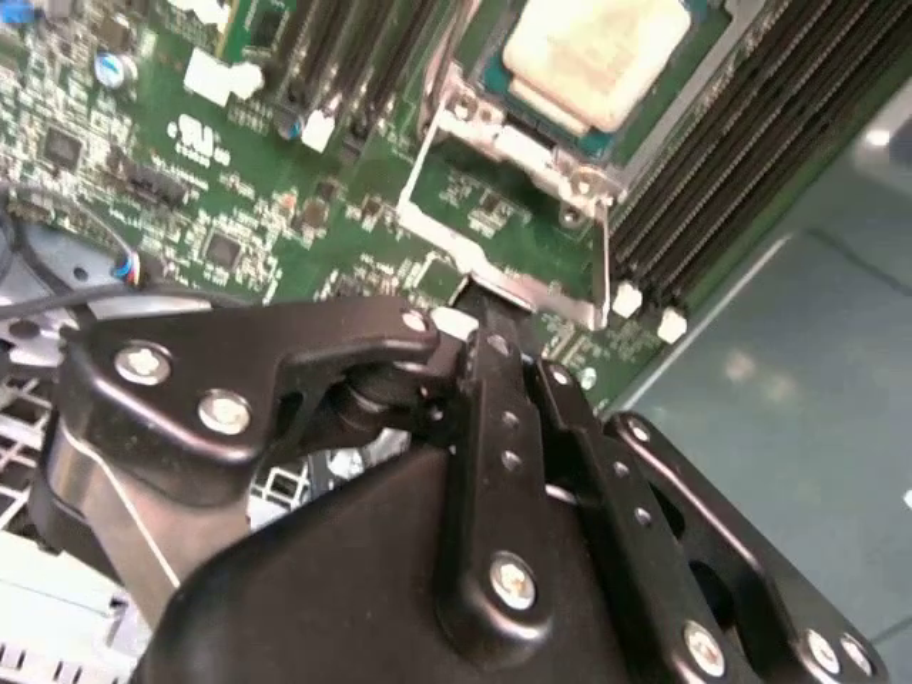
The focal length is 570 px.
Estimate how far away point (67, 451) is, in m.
0.067
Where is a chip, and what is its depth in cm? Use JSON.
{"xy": [61, 150], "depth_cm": 18.5}
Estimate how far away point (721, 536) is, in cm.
9.7
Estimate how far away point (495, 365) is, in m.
0.116
